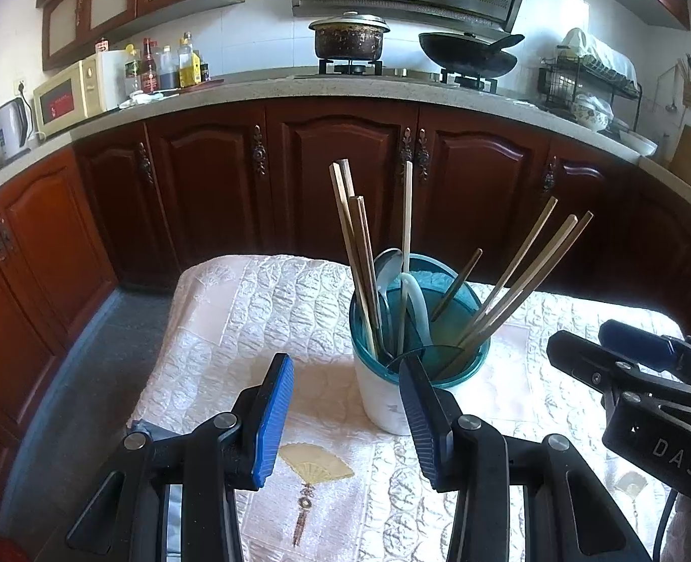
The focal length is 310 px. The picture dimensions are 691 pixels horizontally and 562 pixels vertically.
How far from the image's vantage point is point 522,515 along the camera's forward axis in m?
0.202

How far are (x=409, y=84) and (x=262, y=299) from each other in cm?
62.1

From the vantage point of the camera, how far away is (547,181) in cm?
75.9

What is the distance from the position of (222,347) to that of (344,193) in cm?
24.1

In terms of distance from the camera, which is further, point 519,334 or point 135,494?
point 519,334

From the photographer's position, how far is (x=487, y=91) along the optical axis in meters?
0.804

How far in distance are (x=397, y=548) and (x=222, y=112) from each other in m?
0.946

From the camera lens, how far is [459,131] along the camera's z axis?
2.351 feet

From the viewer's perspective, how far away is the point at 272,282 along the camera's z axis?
0.400 meters

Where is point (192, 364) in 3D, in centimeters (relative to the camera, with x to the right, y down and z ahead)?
(-18.3, 9.8, 33.0)

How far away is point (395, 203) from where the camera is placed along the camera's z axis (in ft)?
2.845

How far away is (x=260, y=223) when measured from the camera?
931 millimetres

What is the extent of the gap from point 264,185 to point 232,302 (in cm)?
56.7

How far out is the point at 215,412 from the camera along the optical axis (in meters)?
0.291

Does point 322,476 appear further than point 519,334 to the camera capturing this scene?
No

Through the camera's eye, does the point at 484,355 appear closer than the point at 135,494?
No

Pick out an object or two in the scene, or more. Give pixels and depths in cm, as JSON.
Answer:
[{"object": "wok", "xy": [469, 54], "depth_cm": 69.0}, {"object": "fan motif", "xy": [317, 467], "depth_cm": 25.4}, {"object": "lidded pot", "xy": [349, 36], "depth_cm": 70.2}]

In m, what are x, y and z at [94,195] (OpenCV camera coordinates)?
(-0.942, -0.332, 0.853)
